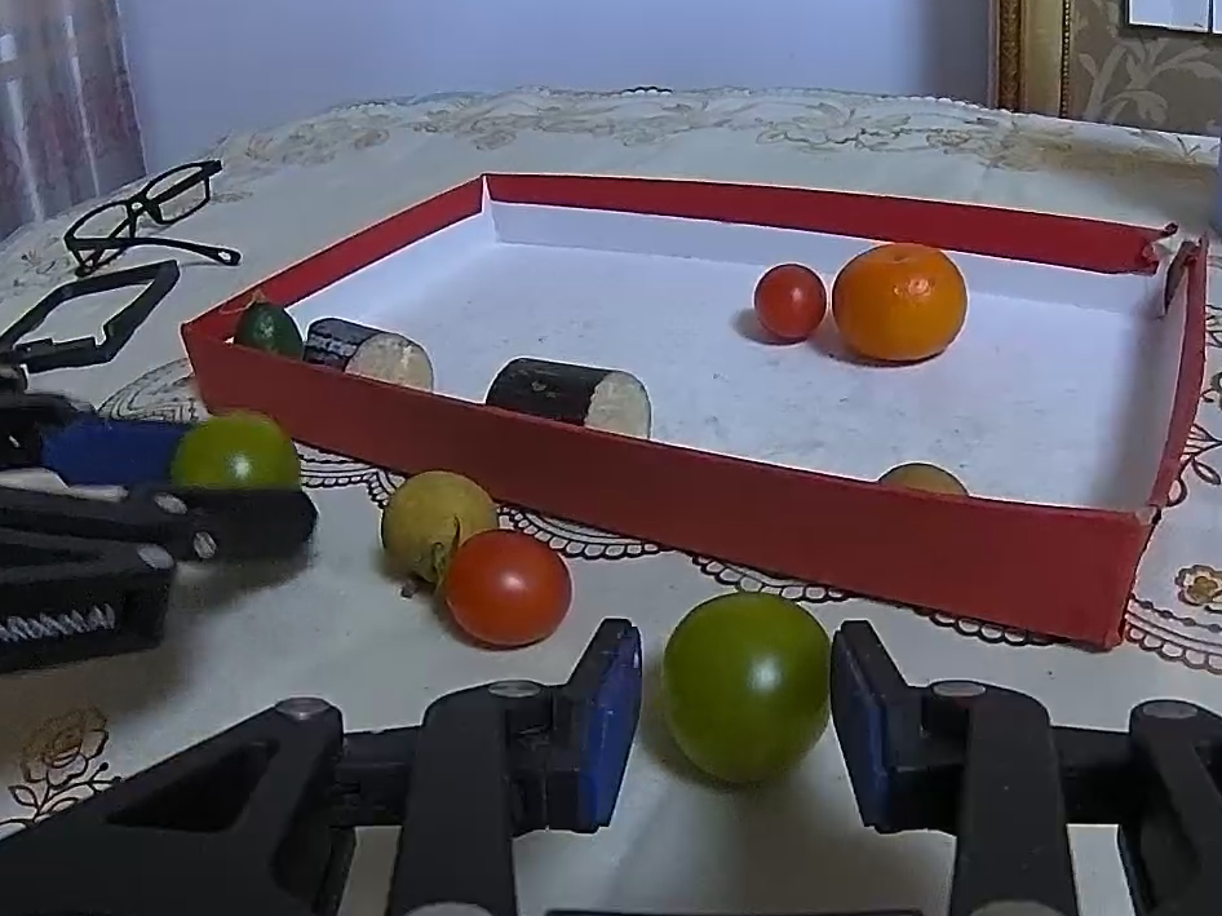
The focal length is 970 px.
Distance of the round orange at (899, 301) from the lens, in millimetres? The depth is 306 millimetres.
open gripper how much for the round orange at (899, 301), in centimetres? My estimate is 4 centimetres.
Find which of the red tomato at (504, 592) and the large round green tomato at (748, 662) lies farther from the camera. The red tomato is the more distant one.
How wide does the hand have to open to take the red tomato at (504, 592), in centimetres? I'd estimate 3 centimetres.
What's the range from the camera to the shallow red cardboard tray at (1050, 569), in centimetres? Depth: 19 centimetres.
